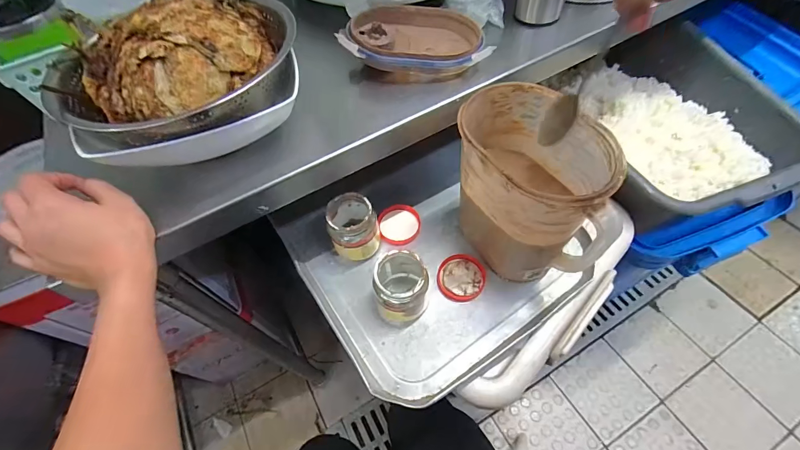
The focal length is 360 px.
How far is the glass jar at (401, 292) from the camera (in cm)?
45.2
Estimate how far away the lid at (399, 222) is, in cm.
54.2
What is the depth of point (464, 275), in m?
0.483
